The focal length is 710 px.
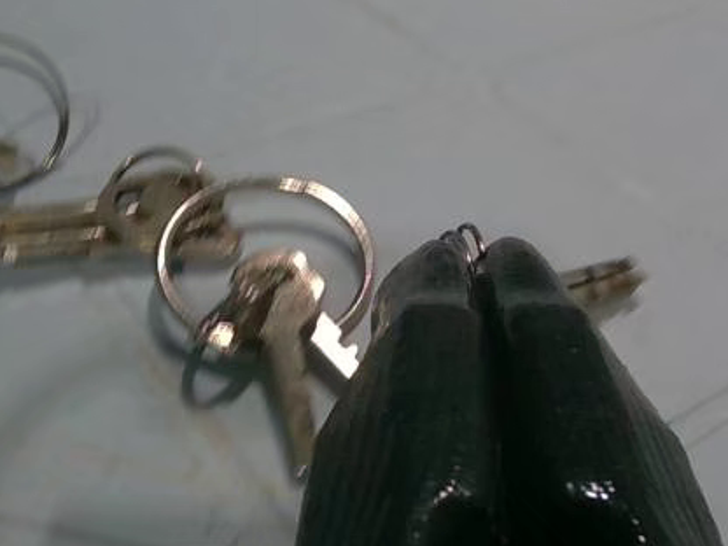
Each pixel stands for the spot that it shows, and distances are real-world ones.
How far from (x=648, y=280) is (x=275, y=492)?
7.8 cm

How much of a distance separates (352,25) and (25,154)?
94mm

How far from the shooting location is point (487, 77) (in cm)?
18.1

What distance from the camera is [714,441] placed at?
110 mm

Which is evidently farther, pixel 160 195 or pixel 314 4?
pixel 314 4

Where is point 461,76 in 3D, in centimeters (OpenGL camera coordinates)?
(2.5, 5.1, -18.1)

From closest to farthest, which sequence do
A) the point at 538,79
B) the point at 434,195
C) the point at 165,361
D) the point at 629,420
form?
the point at 629,420 < the point at 165,361 < the point at 434,195 < the point at 538,79

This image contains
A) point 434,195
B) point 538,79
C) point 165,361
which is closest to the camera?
point 165,361

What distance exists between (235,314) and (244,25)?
0.110m

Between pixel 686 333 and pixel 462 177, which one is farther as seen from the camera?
pixel 462 177

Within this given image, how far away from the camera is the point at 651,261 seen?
135 millimetres

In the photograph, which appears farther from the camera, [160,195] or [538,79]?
[538,79]

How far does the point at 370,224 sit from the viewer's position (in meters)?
0.138

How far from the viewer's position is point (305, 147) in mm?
155

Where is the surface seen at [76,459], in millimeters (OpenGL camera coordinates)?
(-41, -27, -106)

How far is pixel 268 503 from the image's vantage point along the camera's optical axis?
0.103 metres

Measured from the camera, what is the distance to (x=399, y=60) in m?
0.185

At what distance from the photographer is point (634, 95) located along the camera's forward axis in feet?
0.581

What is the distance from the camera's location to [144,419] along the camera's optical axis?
11.1 centimetres

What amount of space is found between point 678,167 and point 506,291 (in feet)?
0.316

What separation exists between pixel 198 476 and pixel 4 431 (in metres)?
0.030

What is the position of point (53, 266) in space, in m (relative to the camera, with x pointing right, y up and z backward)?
(-0.055, 0.001, -0.130)

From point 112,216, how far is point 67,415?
0.037 metres
